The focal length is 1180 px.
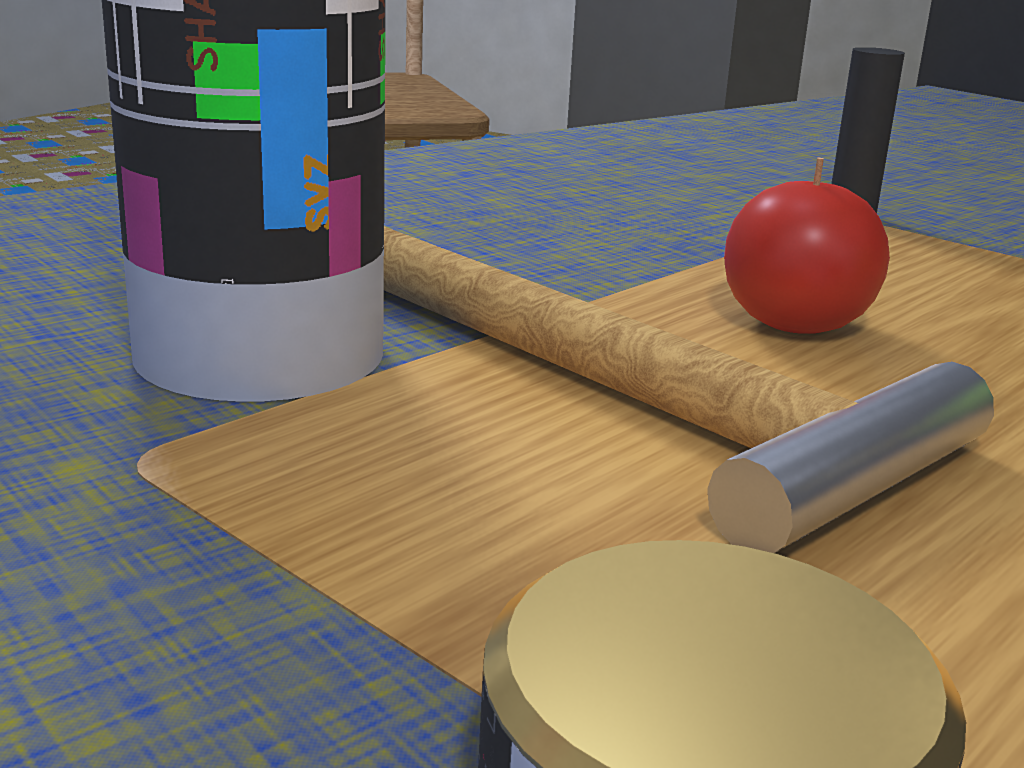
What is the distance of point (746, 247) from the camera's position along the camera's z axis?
44.8 cm

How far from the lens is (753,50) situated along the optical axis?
83.58 inches

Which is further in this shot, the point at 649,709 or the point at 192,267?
the point at 192,267

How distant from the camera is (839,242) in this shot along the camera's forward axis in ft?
1.423

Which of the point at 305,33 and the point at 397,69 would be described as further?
the point at 397,69

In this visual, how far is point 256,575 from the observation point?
0.291 m

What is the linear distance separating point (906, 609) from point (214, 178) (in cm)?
22.9

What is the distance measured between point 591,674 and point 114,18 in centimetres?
25.4

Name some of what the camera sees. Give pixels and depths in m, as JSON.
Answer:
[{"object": "hammer", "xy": [717, 396], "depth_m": 0.361}]

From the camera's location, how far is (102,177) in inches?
122.43

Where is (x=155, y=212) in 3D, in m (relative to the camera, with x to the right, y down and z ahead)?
(-0.110, -0.053, 0.365)

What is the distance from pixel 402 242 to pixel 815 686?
30.5 centimetres

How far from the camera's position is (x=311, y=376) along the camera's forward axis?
1.271 ft

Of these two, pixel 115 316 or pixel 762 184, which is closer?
pixel 115 316

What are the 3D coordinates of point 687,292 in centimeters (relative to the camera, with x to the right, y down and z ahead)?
(7.6, -4.0, 50.9)

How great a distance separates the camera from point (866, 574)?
304 mm

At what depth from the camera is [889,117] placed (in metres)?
0.612

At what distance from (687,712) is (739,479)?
0.391 feet
